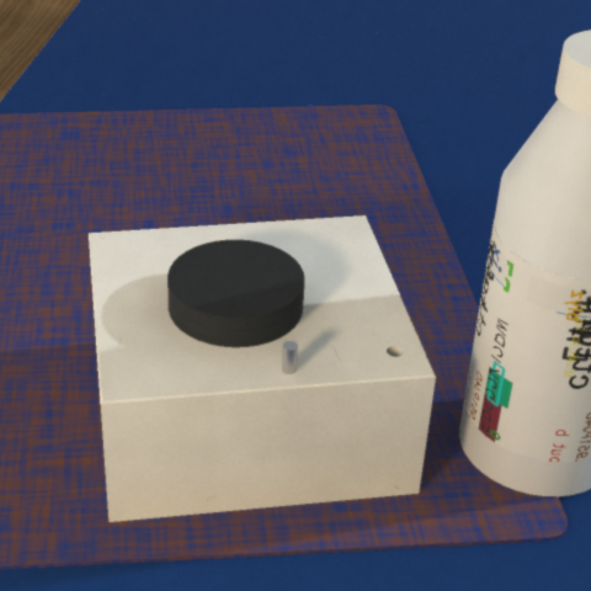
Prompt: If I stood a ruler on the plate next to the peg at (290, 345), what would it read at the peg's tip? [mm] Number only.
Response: 9

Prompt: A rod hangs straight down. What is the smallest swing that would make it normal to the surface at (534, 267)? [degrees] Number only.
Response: 88

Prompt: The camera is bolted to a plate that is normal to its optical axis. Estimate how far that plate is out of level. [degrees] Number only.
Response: 55

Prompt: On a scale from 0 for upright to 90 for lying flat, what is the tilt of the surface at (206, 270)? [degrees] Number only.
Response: 90

